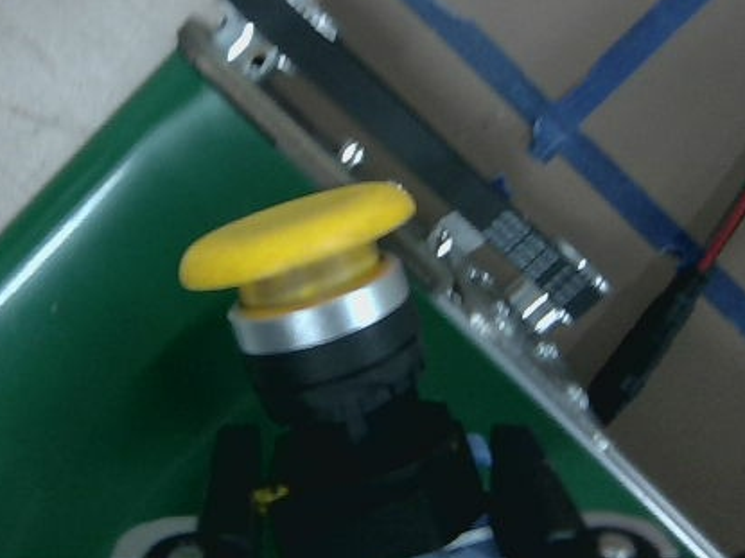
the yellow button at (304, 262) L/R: Left.
